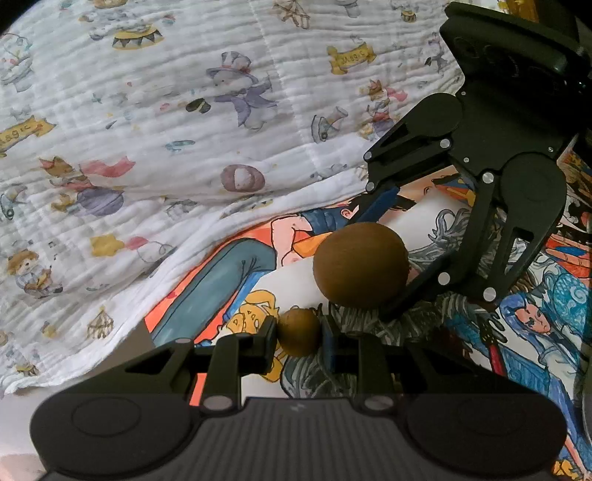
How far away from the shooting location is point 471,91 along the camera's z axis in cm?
13.4

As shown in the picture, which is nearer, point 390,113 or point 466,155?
point 466,155

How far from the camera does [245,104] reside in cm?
19.8

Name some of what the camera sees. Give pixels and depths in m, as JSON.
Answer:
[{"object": "small round brown fruit", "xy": [298, 332], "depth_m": 0.149}, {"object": "colourful cartoon cloth", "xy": [229, 274], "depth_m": 0.208}, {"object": "kiwi", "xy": [360, 265], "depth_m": 0.158}]

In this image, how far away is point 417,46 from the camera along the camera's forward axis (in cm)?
25.7

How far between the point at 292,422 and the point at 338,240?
13.1cm

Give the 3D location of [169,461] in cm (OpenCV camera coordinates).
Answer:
(-2.4, 3.7, 3.5)

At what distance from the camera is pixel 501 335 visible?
131 millimetres

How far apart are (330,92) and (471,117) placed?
142 millimetres

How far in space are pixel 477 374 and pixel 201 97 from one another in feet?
0.770

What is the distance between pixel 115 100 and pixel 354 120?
22.7 centimetres

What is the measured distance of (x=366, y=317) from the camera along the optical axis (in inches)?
6.76

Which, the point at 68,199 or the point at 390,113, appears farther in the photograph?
the point at 390,113

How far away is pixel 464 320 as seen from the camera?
0.151m

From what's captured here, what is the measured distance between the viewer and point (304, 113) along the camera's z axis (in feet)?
0.745

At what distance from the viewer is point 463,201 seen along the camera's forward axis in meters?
0.232

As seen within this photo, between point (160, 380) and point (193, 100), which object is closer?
point (160, 380)

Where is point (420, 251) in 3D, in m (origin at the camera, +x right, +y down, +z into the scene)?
(0.099, -0.004, 0.208)
